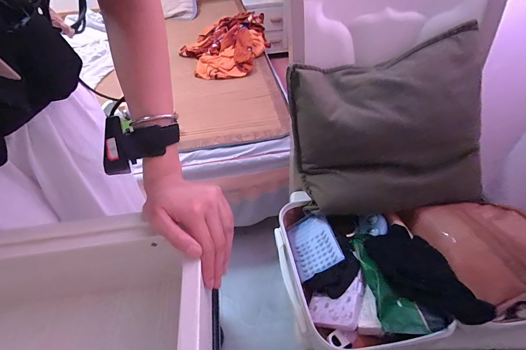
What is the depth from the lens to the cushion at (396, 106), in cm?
53.5
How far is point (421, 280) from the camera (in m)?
0.467
